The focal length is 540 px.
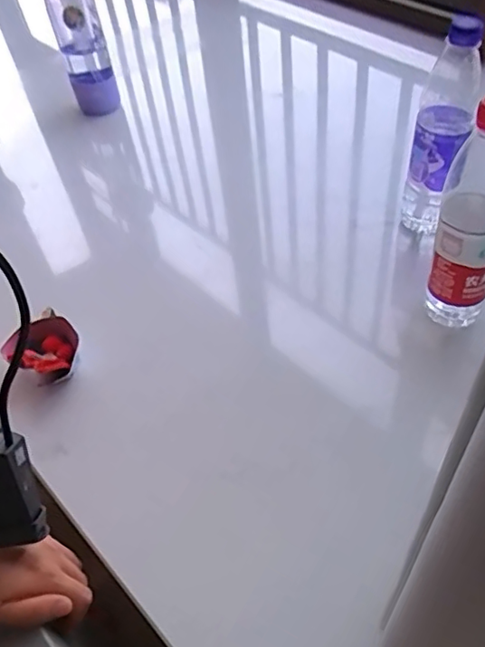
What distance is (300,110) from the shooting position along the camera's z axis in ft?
4.79

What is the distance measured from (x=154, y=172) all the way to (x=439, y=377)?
1.32m

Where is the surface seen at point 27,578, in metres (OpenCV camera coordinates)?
(-0.148, 0.179, 0.381)

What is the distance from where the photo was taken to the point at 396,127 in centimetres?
117.8

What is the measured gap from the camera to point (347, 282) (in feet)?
5.65

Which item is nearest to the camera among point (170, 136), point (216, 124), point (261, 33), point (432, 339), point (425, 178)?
point (425, 178)

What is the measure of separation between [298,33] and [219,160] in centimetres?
62.3

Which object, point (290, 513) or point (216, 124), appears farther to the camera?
point (290, 513)

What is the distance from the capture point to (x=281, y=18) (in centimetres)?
130.2

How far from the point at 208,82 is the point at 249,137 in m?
0.18

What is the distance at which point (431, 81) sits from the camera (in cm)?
106.2

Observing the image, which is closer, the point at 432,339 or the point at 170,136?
the point at 432,339

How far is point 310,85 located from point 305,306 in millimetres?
771

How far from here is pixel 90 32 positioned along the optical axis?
0.86 metres

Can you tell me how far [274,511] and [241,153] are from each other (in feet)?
4.28

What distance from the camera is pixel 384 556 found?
1.80 m

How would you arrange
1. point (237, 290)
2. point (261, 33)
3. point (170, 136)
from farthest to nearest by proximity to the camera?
point (237, 290)
point (170, 136)
point (261, 33)

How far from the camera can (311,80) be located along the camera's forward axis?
135.4 centimetres

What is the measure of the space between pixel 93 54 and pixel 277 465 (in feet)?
5.89

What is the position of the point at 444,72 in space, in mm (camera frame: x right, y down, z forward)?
(372, -452, 1013)

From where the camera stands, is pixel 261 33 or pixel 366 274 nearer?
pixel 261 33

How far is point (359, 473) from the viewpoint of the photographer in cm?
203.6

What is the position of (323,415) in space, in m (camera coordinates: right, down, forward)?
(0.342, 0.389, 2.222)
